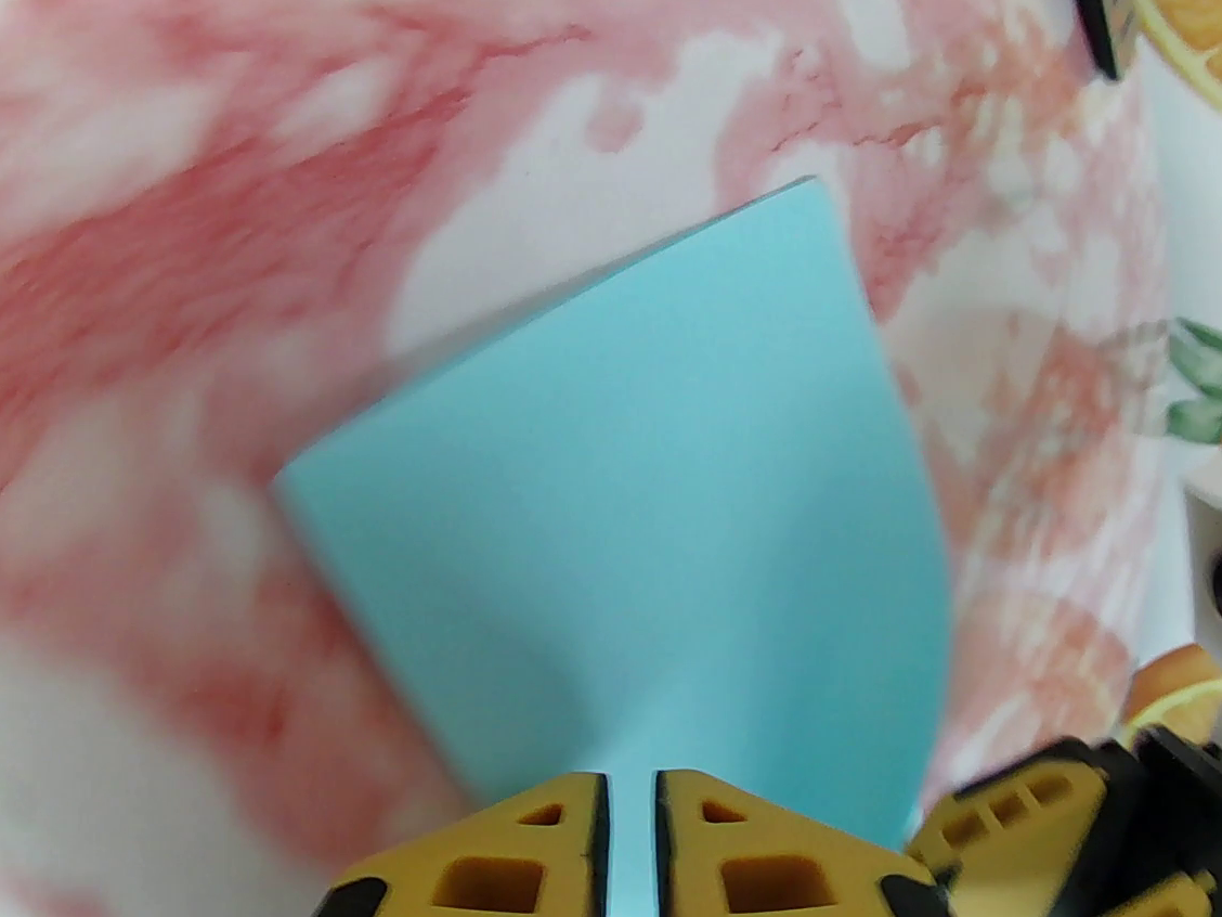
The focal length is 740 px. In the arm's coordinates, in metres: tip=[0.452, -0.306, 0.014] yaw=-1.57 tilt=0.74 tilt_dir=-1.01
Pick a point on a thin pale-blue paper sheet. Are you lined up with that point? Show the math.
Thin pale-blue paper sheet: pixel (645, 536)
Spot straight below the gripper: (561, 757)
Error right in the picture ≈ 0.015 m
Error up in the picture ≈ 0.031 m
Picture right, in the arm's axes = (cos(yaw), sin(yaw)) = (cos(-1.57), sin(-1.57)) = (0.001, -1.000)
Picture up, in the arm's axes = (-sin(yaw), cos(yaw)) = (1.000, 0.001)
Move = error right * picture right + error up * picture up = 0.015 * (0.001, -1.000) + 0.031 * (1.000, 0.001) = (0.031, -0.015) m
Target = tip + move = (0.452, -0.306) + (0.031, -0.015) = (0.483, -0.321) m
Distance to move = sqrt(0.031^2 + (-0.015)^2) = 0.034 m
Lined up (within 0.02 m)? 0.034 >= 0.02, so no
